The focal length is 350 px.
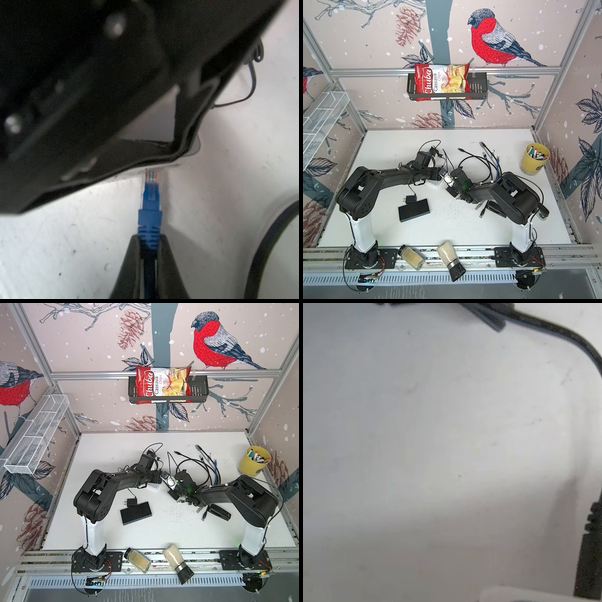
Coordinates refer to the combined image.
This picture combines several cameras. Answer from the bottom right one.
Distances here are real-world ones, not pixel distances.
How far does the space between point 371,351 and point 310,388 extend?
0.060ft

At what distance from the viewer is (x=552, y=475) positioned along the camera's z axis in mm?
108

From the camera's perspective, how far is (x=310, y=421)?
11.5cm

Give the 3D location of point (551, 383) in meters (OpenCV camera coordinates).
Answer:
(0.032, -0.021, 0.116)

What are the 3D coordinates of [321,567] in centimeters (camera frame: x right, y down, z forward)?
(-3.1, 2.8, 10.6)

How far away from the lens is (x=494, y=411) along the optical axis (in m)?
0.11

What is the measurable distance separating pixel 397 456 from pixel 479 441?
23 mm

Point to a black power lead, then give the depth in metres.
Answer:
[591, 562], 0.094 metres

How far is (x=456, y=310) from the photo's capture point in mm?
123

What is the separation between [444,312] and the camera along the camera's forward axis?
12.3 centimetres

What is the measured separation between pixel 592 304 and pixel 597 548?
3.16 inches

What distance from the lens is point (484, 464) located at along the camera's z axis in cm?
11.0

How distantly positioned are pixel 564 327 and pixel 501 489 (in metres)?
0.06

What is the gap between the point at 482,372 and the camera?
0.12 metres

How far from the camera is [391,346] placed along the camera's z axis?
0.12m
